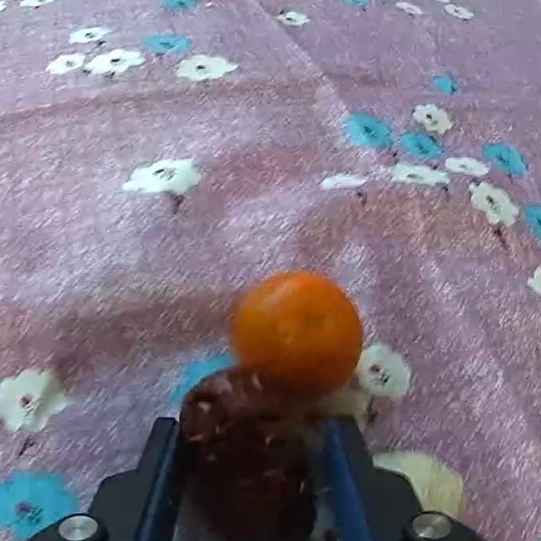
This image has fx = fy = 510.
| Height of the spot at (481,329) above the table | 0.000 m |
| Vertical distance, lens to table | 0.128 m |
